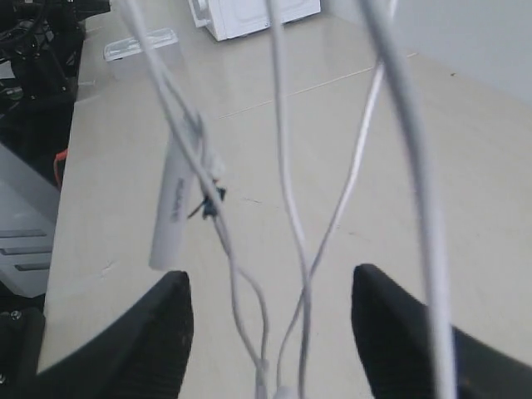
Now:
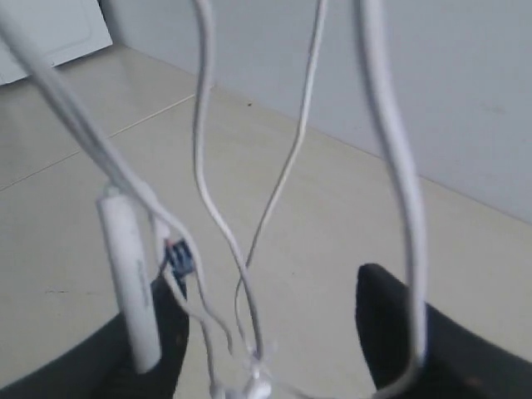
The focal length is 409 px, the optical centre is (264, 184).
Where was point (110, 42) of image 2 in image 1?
[319, 10]
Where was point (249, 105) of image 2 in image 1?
[452, 75]
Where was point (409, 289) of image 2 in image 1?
on the gripper
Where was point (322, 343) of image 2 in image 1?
[502, 304]
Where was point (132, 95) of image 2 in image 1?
[332, 56]
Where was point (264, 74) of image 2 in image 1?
[480, 41]
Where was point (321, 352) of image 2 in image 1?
[499, 311]
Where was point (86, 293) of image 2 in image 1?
[275, 207]
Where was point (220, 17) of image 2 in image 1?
out of view
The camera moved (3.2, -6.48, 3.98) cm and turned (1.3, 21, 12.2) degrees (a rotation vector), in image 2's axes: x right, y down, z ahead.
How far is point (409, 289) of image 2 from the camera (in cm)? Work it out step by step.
In image 1: it moves with the camera, so can't triangulate
Estimated depth ≈ 10.1 cm
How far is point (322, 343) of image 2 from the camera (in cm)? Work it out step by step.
In image 1: (502, 304)
Lens distortion: small
Without the rotation = (502, 304) rotated by (-1.3, -21, -12.2) degrees = (349, 266)
Shift in y = 266 − 343 = -77 px
Pixels from centre = 266 − 184 = 82 px
Depth = (focal length × move down − pixels from centre × move ahead) / shift = (409 × (-6.48) − 82 × 3.98) / (-77) = (-2650.32 − 326.36) / (-77) = -2976.68 / (-77) = 38.7 cm
